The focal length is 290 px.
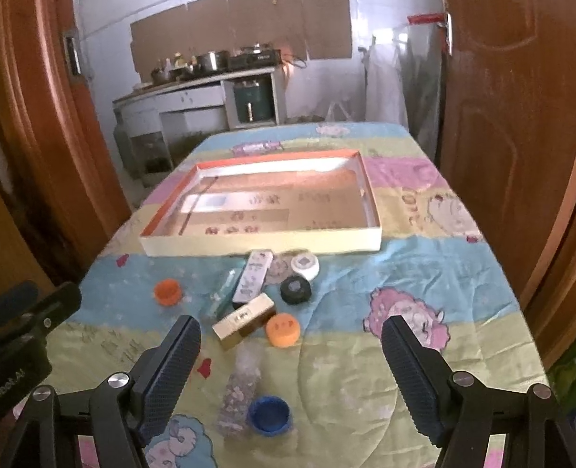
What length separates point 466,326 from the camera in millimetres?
226

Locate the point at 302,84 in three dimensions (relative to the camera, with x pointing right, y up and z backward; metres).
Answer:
(0.105, 1.122, -2.009)

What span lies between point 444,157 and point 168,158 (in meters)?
1.823

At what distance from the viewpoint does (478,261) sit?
28.8cm

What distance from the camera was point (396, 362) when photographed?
93 millimetres

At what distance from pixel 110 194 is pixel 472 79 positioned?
1043mm

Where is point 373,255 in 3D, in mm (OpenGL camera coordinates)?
(94, -24, -315)

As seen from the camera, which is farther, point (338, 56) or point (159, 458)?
point (338, 56)

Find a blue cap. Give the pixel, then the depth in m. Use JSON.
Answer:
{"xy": [269, 414], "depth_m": 0.185}

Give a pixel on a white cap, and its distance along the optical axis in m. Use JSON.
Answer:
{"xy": [304, 265], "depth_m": 0.303}

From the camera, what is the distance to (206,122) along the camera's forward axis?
204.8 centimetres

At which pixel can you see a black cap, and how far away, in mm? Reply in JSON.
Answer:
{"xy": [296, 289], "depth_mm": 280}

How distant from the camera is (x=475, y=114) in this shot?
0.758m

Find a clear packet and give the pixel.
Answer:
(239,391)

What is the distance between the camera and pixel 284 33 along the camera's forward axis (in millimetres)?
1822

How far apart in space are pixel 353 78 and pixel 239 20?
97.9 cm

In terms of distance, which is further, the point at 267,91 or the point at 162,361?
the point at 267,91

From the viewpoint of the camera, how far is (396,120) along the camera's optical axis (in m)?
1.429

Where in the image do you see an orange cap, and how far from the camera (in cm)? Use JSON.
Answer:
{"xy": [168, 291], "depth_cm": 29.5}

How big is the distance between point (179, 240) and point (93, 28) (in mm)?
2921

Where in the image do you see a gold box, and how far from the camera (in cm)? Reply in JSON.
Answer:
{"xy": [244, 321], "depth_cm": 24.9}

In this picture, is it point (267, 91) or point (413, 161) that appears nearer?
point (413, 161)

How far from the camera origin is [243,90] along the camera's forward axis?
5.769 feet
